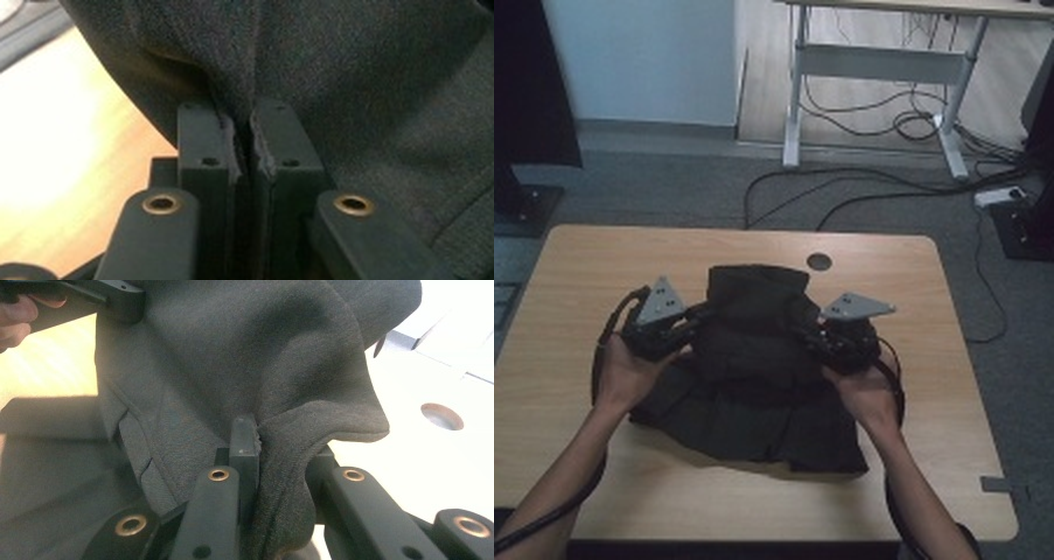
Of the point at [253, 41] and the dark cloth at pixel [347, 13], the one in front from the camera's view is the point at [253, 41].
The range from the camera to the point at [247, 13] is 4.3 inches.
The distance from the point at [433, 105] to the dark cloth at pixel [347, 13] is 1.9 inches.
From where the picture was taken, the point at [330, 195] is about 3.1 inches away.
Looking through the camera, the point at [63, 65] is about 16.0 inches away.
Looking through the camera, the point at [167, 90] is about 4.5 inches away.
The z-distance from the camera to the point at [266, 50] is 4.9 inches.
